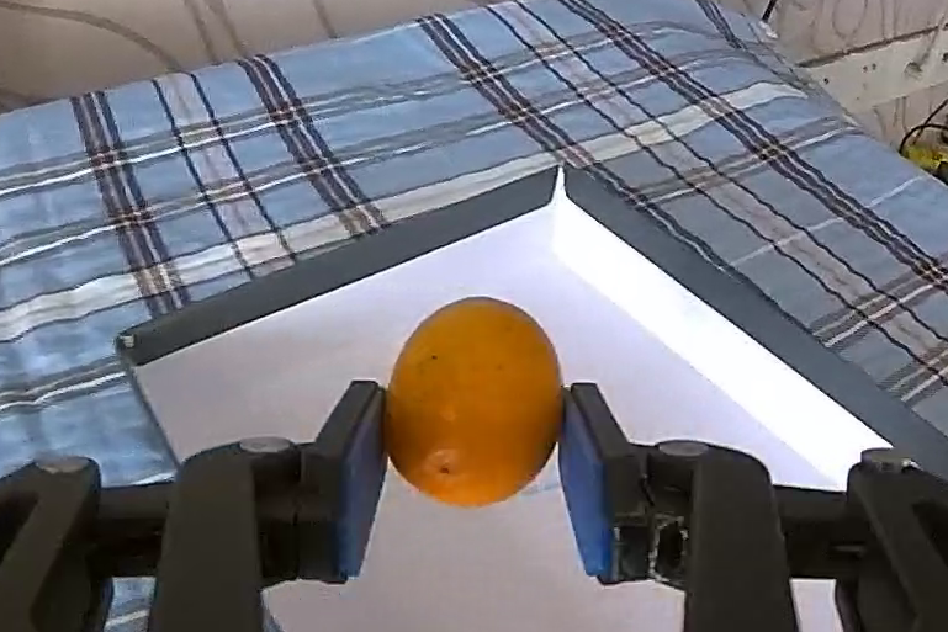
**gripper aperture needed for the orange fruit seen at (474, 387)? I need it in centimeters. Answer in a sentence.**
I'd put it at 3cm.

